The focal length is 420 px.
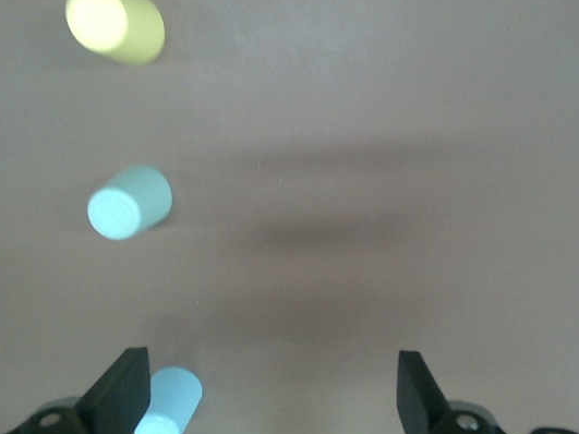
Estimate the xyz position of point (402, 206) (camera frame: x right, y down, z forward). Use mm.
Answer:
(141, -13, 519)

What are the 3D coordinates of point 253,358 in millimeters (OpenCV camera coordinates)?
(-50, 196, 593)

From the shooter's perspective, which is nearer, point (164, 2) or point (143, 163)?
point (164, 2)

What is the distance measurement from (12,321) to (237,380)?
0.317 meters

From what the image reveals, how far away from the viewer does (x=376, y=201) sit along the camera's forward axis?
51.8 centimetres

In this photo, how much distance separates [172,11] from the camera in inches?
18.28

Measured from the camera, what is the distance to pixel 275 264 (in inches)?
21.63

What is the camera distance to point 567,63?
461 mm

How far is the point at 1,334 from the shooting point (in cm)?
59.6

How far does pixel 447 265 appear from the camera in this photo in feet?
1.773

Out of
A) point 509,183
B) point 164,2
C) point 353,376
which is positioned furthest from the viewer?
point 353,376

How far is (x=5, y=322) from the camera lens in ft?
1.938

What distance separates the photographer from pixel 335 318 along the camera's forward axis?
0.570 meters

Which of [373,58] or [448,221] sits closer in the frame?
[373,58]

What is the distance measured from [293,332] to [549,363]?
36.2cm

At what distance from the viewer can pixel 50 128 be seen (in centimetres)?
50.9

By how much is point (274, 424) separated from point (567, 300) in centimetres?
44.7

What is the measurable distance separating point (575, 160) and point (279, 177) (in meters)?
0.360

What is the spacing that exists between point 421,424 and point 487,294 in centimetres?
48.7

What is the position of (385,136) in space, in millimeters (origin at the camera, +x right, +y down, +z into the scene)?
(114, -95, 494)

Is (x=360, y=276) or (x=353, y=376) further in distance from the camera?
(x=353, y=376)

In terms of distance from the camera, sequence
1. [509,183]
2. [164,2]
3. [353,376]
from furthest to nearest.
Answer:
[353,376] → [509,183] → [164,2]

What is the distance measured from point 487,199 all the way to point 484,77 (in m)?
0.145
